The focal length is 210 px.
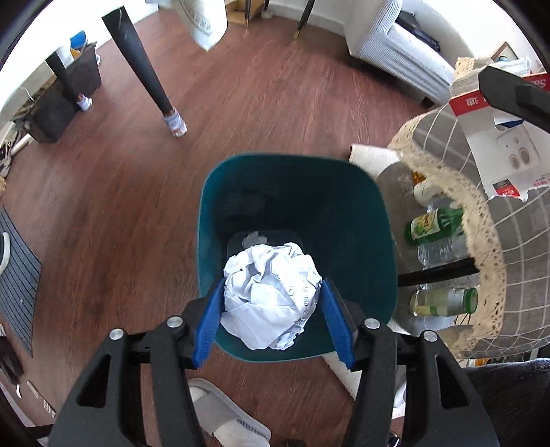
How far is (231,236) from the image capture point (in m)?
0.47

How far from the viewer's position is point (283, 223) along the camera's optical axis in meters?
0.47

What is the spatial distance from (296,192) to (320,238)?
0.444 ft

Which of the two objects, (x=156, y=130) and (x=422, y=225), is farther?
(x=156, y=130)

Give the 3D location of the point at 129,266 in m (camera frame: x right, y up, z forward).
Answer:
(-0.351, -0.093, 0.421)

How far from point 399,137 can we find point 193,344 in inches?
13.76

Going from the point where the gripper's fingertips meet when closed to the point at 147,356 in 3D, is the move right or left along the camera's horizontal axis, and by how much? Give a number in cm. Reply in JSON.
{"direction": "left", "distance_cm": 4.8}

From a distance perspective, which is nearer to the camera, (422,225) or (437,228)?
(437,228)

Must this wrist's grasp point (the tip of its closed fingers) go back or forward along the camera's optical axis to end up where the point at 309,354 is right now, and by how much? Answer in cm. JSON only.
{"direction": "forward", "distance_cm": 5.3}

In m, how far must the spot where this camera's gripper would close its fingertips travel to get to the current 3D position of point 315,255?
0.34

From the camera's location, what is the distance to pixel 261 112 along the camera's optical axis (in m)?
0.61

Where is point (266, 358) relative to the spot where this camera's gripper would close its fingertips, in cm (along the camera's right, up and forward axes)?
(-0.7, -9.2, 4.8)

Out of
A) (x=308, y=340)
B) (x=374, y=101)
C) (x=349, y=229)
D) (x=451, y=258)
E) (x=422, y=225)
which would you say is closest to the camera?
(x=308, y=340)

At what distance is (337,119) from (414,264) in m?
0.55

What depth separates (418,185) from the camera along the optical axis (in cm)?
45.2

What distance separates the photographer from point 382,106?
767mm

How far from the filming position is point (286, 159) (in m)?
0.24

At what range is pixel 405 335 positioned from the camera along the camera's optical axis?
2.66 inches

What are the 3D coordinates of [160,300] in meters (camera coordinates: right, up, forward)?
(-0.262, -0.166, 0.418)

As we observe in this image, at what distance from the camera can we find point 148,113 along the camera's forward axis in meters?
0.54

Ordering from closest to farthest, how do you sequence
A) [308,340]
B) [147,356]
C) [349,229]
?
[147,356]
[308,340]
[349,229]

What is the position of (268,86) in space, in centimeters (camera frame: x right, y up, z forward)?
(-1.7, 52.1, 65.4)

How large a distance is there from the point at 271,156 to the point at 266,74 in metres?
0.69

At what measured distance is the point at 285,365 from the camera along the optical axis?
0.43 m

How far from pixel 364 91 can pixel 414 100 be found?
1.502 feet

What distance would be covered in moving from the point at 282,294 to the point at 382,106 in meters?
1.03

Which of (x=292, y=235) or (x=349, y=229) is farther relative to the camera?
(x=292, y=235)
